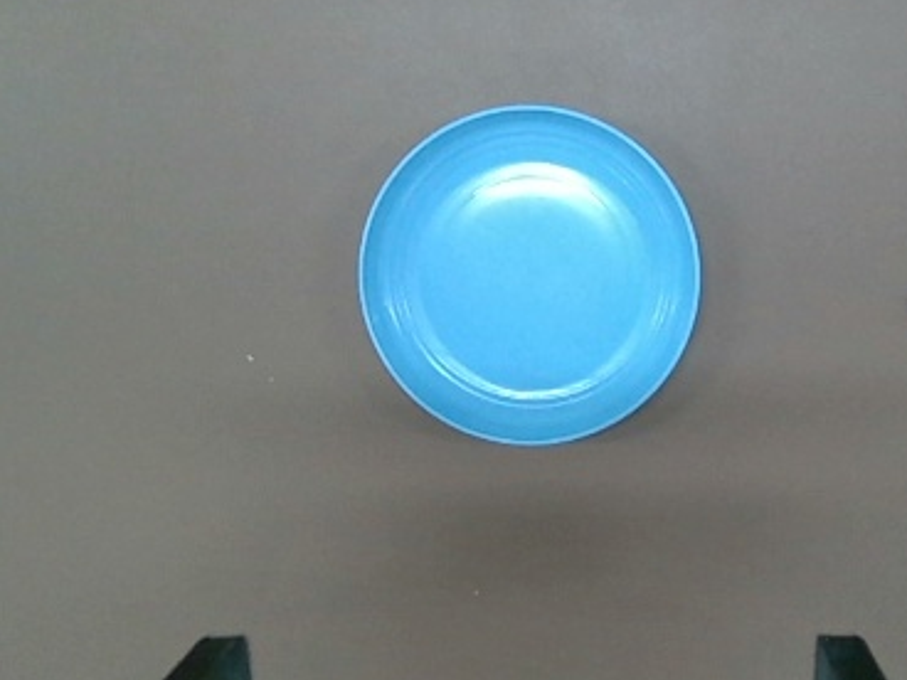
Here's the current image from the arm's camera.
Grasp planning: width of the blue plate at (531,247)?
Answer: 7.7 inches
